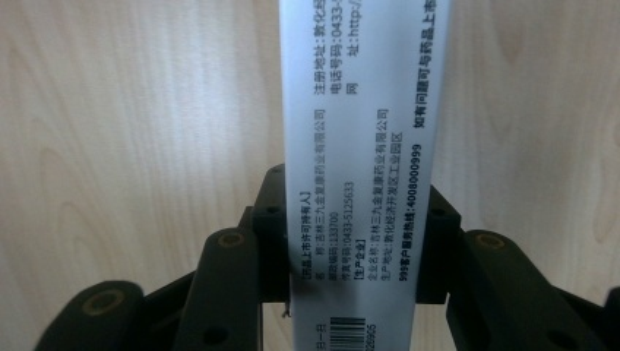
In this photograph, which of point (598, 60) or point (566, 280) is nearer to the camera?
point (598, 60)

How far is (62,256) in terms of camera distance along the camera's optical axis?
0.182 meters

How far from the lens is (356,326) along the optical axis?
8.0 centimetres

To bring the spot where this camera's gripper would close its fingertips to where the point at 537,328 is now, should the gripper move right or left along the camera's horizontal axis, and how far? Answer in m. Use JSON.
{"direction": "right", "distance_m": 0.026}

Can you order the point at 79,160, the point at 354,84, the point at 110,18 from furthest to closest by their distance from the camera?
the point at 79,160, the point at 110,18, the point at 354,84

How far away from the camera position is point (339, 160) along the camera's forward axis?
0.066 meters

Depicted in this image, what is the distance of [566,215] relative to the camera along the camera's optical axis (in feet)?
0.544

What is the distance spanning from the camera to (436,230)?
0.252 ft

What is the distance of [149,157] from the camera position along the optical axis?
160 millimetres

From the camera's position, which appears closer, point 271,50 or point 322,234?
point 322,234

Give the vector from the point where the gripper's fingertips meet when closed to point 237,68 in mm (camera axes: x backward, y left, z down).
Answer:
(-32, 42, -55)

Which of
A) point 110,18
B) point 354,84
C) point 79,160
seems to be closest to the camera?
point 354,84

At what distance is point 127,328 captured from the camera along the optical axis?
0.052m

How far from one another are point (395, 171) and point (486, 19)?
11.2 cm

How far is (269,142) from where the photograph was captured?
0.156m

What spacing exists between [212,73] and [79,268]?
0.141m

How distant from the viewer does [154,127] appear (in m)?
0.155

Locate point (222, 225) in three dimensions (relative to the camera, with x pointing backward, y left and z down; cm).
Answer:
(-17.2, 4.7, 2.8)

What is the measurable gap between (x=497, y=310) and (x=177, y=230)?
0.159 meters

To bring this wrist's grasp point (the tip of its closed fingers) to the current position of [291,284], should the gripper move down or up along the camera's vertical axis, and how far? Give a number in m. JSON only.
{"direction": "down", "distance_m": 0.020}

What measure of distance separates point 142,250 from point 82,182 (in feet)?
0.158

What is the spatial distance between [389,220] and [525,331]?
3.0cm

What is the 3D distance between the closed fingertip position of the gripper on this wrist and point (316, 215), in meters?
0.042

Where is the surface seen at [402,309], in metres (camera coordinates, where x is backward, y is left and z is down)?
(-0.078, -0.023, 0.033)

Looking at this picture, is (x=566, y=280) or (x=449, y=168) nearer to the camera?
(x=449, y=168)

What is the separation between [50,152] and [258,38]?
0.121 metres

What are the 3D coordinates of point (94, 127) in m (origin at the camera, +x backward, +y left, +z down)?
(-0.155, 0.106, -0.023)
